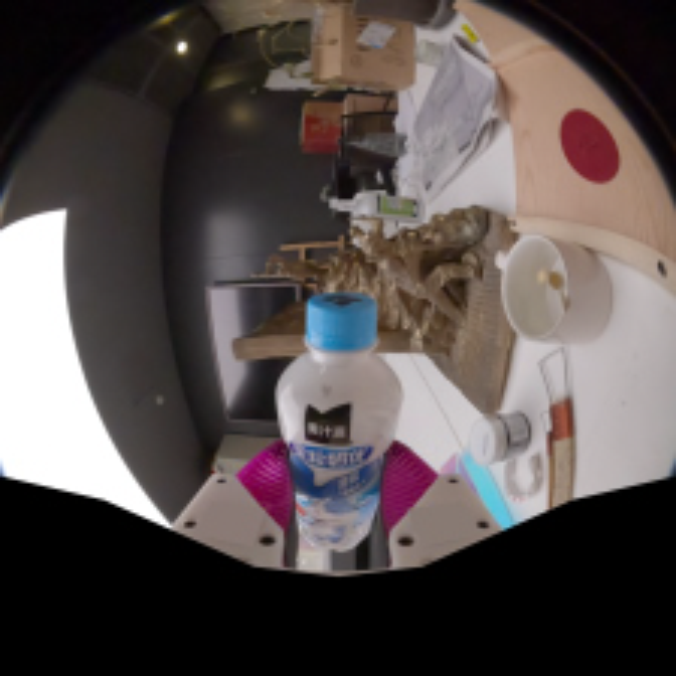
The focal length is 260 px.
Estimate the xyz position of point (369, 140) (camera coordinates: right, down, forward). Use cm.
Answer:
(9.0, -58.6, 62.1)

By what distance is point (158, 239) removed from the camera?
208.3 centimetres

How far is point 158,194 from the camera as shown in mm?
1889

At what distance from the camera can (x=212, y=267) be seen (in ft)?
7.373

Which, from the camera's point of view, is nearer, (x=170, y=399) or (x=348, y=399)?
(x=348, y=399)

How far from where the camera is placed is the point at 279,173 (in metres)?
1.949

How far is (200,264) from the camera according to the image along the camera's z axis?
2235 millimetres

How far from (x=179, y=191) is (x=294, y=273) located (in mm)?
2430

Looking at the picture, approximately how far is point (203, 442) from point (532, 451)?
3748 mm

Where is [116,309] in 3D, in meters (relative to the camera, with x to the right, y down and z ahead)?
(-1.841, -0.224, 1.557)

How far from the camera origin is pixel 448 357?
1.388 feet

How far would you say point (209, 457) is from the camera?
3.135 meters

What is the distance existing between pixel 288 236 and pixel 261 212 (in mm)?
343

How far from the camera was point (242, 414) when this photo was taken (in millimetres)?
2738

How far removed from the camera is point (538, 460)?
0.655 ft

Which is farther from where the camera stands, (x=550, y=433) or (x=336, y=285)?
(x=336, y=285)

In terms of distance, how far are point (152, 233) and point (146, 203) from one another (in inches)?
13.31

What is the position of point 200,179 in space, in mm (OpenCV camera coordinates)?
(-1335, -1507, 1926)

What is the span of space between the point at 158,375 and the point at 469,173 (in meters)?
2.899

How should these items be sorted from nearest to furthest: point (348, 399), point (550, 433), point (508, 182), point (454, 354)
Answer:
point (348, 399)
point (550, 433)
point (508, 182)
point (454, 354)

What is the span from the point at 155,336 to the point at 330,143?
7.861 feet

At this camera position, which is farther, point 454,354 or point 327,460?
point 454,354

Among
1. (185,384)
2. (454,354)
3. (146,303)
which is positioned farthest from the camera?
(185,384)
